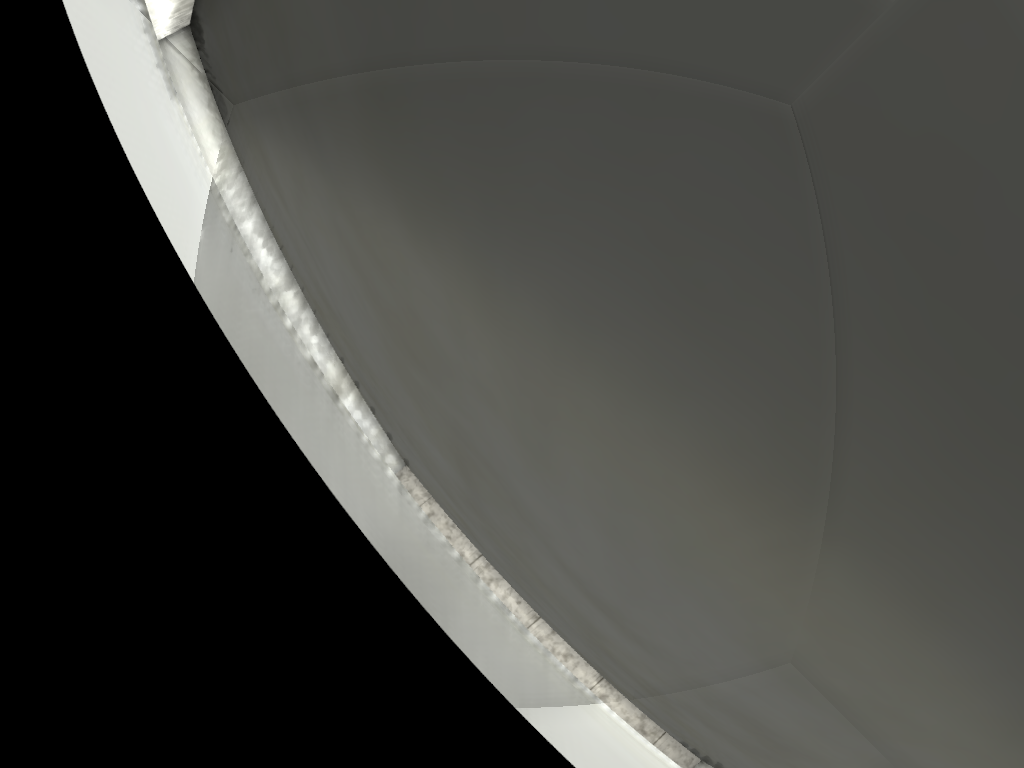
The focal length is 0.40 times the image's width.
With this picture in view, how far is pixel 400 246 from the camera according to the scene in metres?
0.288

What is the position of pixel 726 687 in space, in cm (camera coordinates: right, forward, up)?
(23.0, 31.5, -32.5)

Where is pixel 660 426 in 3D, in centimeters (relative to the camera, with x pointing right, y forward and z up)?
(6.4, 17.0, -1.8)

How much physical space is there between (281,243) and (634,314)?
1295 mm

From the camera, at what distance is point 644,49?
2.93 inches

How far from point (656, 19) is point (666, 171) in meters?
0.042

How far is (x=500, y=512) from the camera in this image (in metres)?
0.666

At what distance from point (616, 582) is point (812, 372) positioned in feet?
1.155

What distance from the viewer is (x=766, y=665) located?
214 mm

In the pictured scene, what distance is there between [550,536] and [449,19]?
49.5 cm

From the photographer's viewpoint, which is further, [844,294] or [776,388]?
[776,388]

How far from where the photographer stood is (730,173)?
0.267 ft

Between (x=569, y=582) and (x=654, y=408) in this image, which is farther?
(x=569, y=582)

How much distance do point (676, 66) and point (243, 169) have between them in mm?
1404

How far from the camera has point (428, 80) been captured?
0.142m

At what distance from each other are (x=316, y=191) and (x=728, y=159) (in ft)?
1.471

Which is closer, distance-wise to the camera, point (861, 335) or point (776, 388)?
point (861, 335)

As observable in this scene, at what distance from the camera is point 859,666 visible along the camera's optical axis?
12.6 centimetres

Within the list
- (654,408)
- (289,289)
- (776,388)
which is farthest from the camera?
(289,289)

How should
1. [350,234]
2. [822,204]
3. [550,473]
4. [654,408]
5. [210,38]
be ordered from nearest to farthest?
1. [822,204]
2. [654,408]
3. [550,473]
4. [350,234]
5. [210,38]

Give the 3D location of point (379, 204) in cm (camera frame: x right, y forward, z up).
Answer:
(-9.7, 27.1, 13.1)

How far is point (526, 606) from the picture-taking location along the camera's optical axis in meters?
2.065

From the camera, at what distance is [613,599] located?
0.436m
